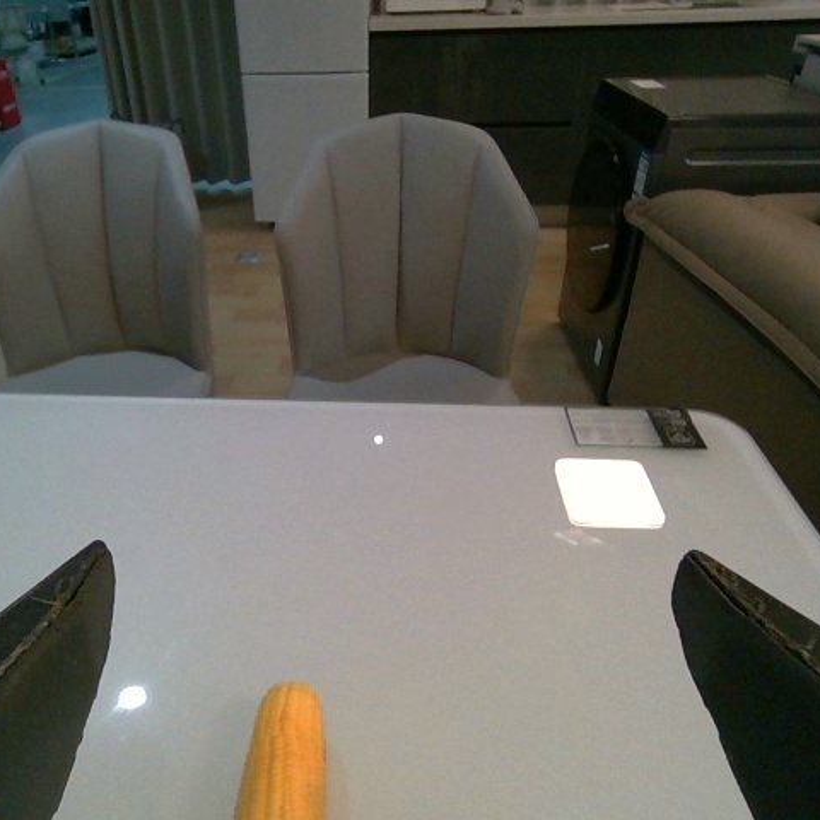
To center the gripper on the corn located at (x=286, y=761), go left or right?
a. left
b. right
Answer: a.
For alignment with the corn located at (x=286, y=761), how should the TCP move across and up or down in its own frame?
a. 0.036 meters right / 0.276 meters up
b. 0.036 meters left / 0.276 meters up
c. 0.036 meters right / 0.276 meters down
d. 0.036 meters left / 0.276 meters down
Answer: d.
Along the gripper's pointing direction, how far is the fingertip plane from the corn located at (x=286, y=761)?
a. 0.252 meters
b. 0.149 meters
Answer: b.
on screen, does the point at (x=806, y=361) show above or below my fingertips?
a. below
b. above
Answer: b.
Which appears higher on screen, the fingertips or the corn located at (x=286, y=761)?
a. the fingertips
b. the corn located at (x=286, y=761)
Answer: a.
